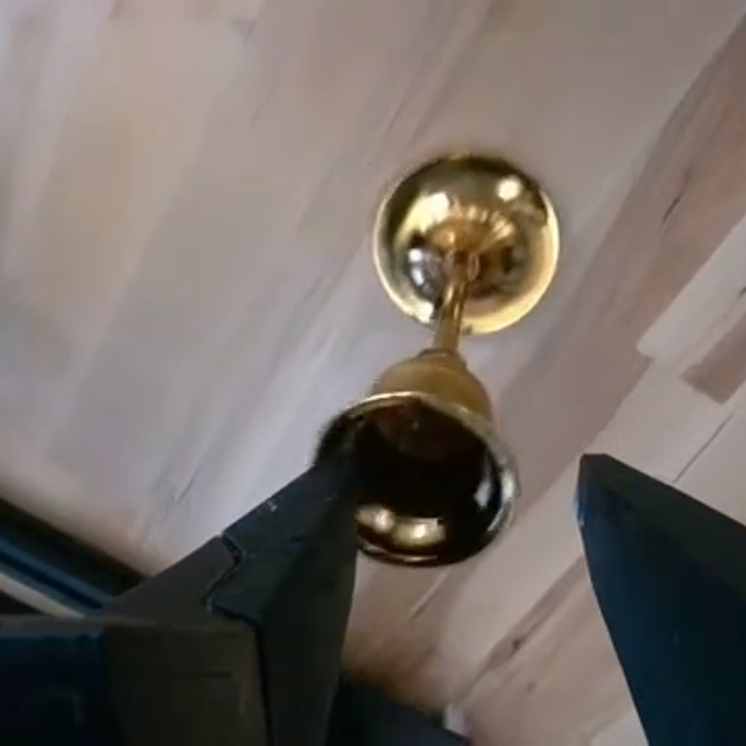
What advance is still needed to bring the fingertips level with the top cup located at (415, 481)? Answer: Roughly 0.6 centimetres.
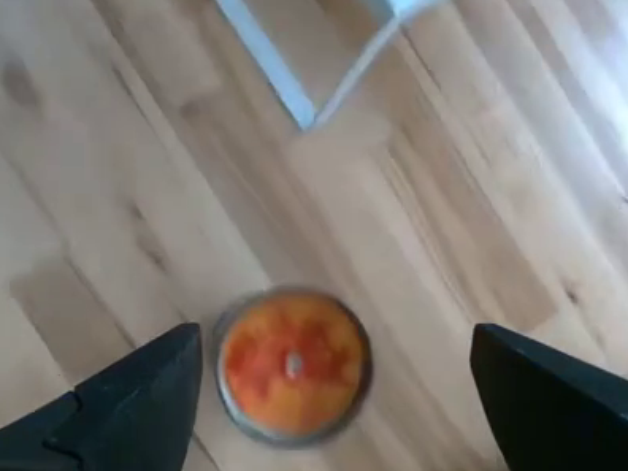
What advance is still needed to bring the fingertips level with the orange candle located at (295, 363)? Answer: Roughly 12.5 centimetres.
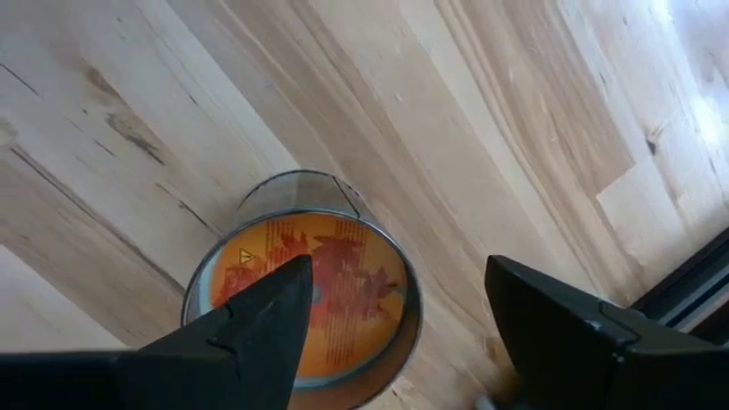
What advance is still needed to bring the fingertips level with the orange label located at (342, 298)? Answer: Roughly 1.7 centimetres.
